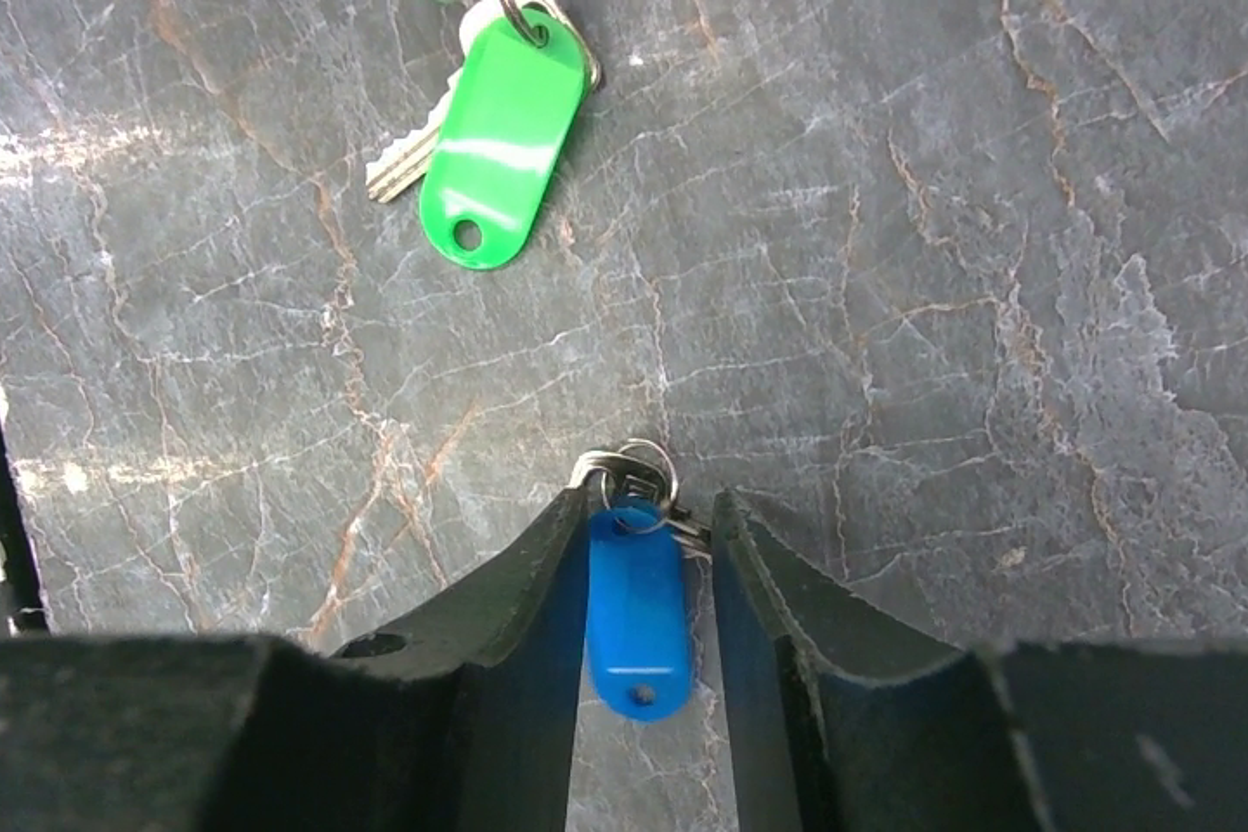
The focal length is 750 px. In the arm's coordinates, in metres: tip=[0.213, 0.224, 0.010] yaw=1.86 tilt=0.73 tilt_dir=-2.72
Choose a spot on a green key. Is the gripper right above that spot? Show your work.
Green key: pixel (524, 82)
Going straight down, the gripper lands at: (649, 501)
Error right in the image: about -0.023 m
Error up in the image: about 0.080 m
Image right, in the arm's axes = (cos(yaw), sin(yaw)) = (cos(1.86), sin(1.86)) = (-0.285, 0.958)
Image up, in the arm's axes = (-sin(yaw), cos(yaw)) = (-0.958, -0.285)
Move = error right * image right + error up * image up = -0.023 * (-0.285, 0.958) + 0.080 * (-0.958, -0.285) = (-0.070, -0.045) m
New position = tip + move = (0.213, 0.224) + (-0.070, -0.045) = (0.143, 0.179) m
Length of the move = sqrt((-0.070)^2 + (-0.045)^2) = 0.083 m
Lined up (within 0.02 m)? 0.083 >= 0.02, so no
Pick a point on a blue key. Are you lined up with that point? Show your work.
Blue key: pixel (637, 633)
Going straight down, the gripper lands at: (649, 501)
Error right in the image: about -0.002 m
Error up in the image: about -0.024 m
Image right, in the arm's axes = (cos(yaw), sin(yaw)) = (cos(1.86), sin(1.86)) = (-0.285, 0.958)
Image up, in the arm's axes = (-sin(yaw), cos(yaw)) = (-0.958, -0.285)
Move = error right * image right + error up * image up = -0.002 * (-0.285, 0.958) + (-0.024) * (-0.958, -0.285) = (0.024, 0.005) m
New position = tip + move = (0.213, 0.224) + (0.024, 0.005) = (0.237, 0.229) m
Length of the move = sqrt(0.024^2 + 0.005^2) = 0.025 m
Lined up (within 0.02 m)? 0.025 >= 0.02, so no
